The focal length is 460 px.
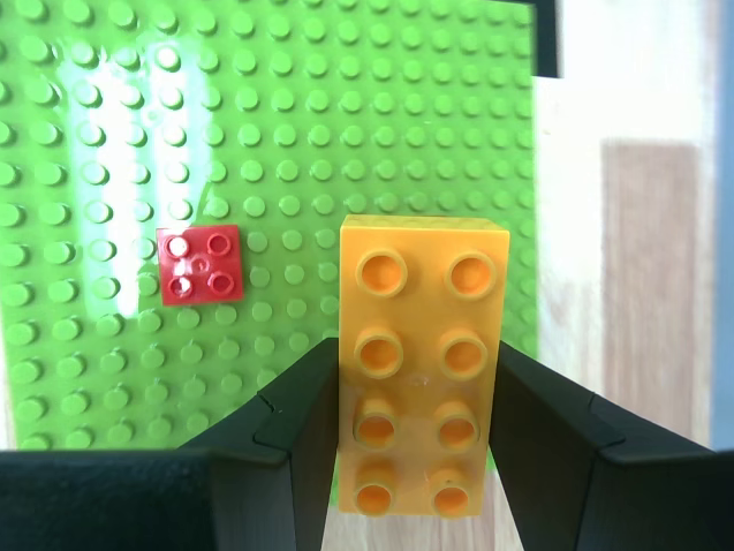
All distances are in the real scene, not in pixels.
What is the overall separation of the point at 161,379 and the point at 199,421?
0.026m

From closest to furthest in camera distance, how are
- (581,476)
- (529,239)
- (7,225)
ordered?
(581,476), (7,225), (529,239)

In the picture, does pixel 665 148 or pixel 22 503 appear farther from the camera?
pixel 665 148

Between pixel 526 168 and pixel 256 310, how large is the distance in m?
0.164

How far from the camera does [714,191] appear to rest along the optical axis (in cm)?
29.4

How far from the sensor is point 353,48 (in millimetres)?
222

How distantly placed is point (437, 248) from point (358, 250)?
15 millimetres

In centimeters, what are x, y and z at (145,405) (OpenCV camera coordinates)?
(-10.0, 5.9, 20.6)

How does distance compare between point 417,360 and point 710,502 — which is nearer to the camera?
point 710,502

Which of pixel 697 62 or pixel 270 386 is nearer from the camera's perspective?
pixel 270 386

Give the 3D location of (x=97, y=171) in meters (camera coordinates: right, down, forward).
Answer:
(-0.115, -0.044, 0.193)

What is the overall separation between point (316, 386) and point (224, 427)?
1.7 centimetres

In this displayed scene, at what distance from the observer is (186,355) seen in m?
0.210

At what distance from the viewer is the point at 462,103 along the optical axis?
0.239m

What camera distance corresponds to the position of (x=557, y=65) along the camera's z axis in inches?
10.06

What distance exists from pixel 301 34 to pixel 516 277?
0.557 ft

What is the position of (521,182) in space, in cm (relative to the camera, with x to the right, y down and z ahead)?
(8.6, -5.2, 25.2)

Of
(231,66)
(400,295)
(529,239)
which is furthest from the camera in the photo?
(529,239)

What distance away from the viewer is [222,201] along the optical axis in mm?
209

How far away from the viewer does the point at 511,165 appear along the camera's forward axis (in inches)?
9.83

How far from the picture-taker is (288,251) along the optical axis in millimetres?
221

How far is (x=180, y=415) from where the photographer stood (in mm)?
211

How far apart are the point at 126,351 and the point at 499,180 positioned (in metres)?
0.205
